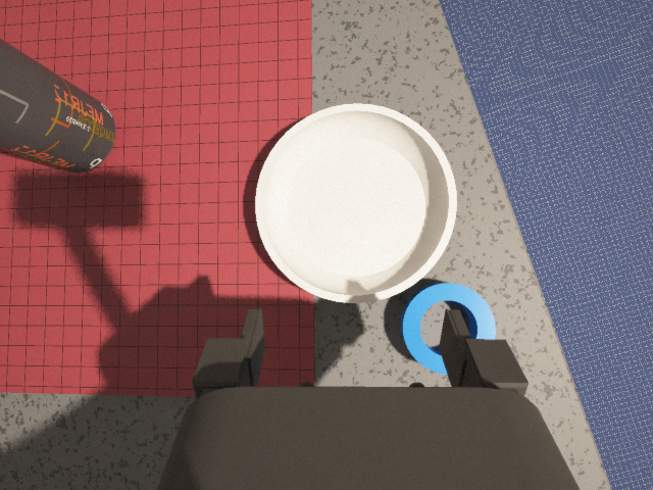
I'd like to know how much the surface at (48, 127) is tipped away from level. around 90°
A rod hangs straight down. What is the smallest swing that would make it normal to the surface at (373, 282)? around 49°
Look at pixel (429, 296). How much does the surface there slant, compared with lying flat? around 0°
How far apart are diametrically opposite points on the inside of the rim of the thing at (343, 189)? around 4 inches
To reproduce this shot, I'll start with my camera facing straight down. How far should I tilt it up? around 8°
